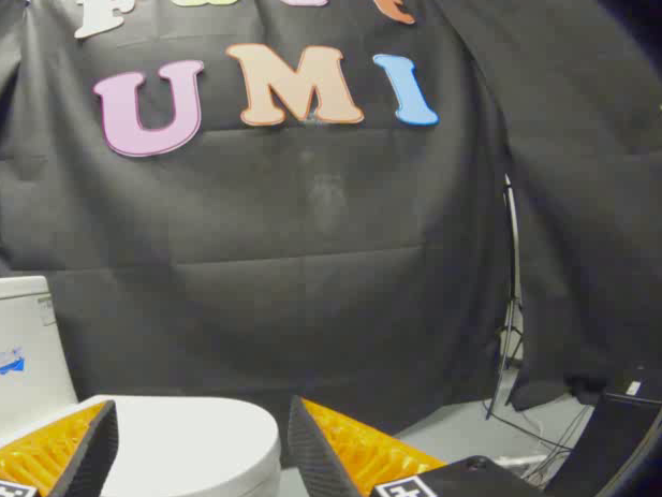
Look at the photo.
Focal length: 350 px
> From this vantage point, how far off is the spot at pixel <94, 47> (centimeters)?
Approximately 72.2 centimeters
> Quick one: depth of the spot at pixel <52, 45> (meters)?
Approximately 0.673 meters
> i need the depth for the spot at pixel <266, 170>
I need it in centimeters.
Approximately 82.7 centimeters
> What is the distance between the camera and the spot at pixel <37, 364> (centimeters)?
Approximately 41.8 centimeters
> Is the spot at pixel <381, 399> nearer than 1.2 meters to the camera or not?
Yep
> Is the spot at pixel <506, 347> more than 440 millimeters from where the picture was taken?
Yep
